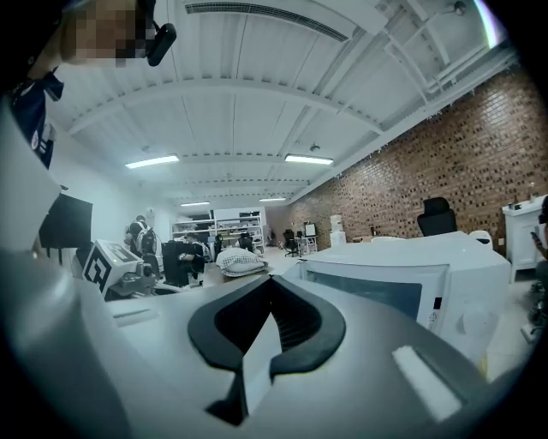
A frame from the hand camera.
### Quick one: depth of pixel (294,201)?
Pixel (294,201) is at a depth of 502.8 cm.

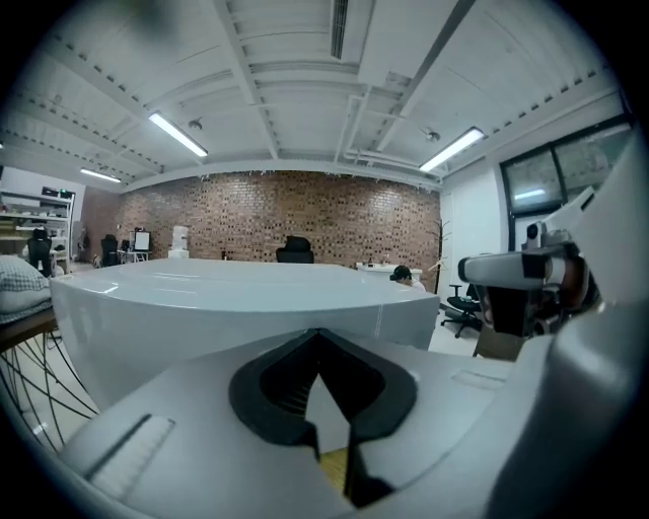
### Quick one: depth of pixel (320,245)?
Pixel (320,245) is at a depth of 273.2 cm.

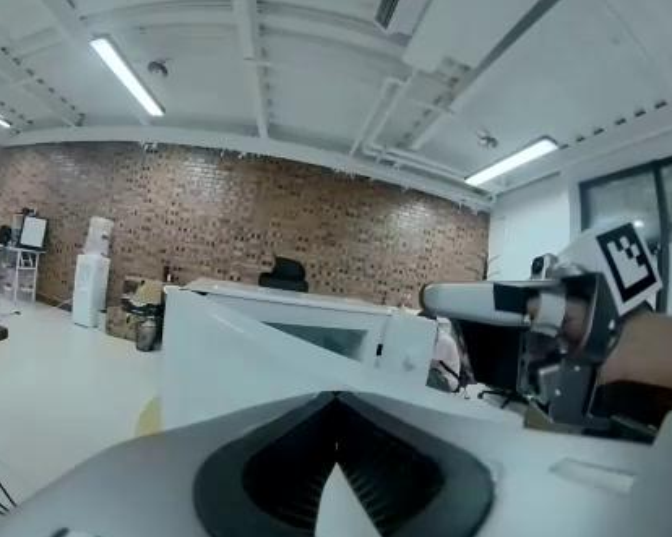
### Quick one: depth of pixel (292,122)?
Pixel (292,122) is at a depth of 288.9 cm.

